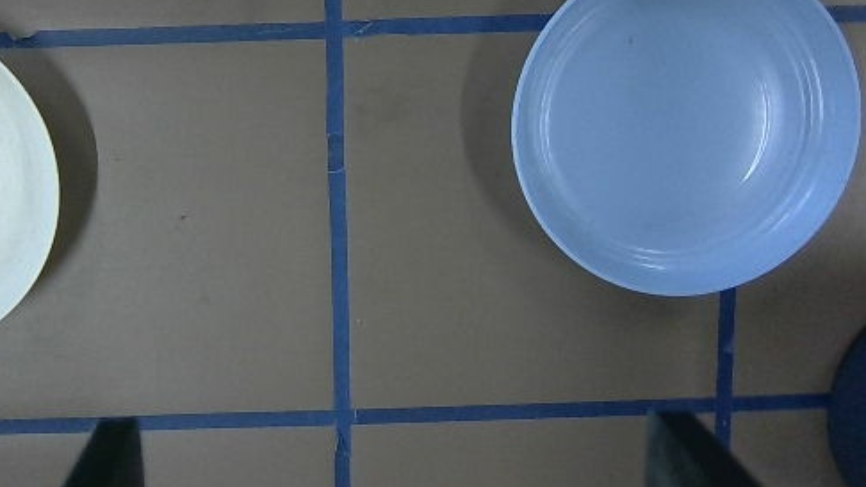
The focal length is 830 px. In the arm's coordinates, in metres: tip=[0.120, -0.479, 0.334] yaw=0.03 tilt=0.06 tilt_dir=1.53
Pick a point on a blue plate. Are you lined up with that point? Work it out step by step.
Blue plate: pixel (686, 116)
Where the gripper would land: (347, 198)
Offset right in the image ~ 0.202 m
Offset up in the image ~ 0.046 m
Image right, in the arm's axes = (cos(yaw), sin(yaw)) = (cos(0.03), sin(0.03)) = (1.000, 0.030)
Image up, in the arm's axes = (-sin(yaw), cos(yaw)) = (-0.030, 1.000)
Move = offset right * image right + offset up * image up = 0.202 * (1.000, 0.030) + 0.046 * (-0.030, 1.000) = (0.201, 0.052) m
Target = tip + move = (0.120, -0.479) + (0.201, 0.052) = (0.321, -0.427) m
Distance to move = sqrt(0.201**2 + 0.052**2) = 0.208 m
Lined up (within 0.02 m)? 0.208 >= 0.02, so no
